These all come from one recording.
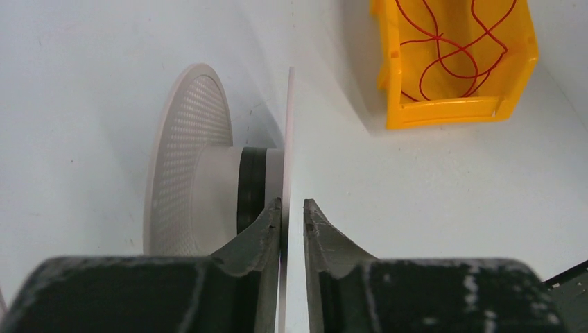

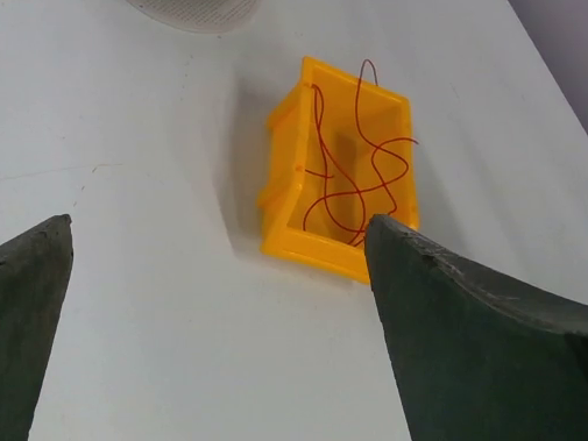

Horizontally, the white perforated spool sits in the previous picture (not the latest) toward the left.
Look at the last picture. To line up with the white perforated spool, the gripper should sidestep left.
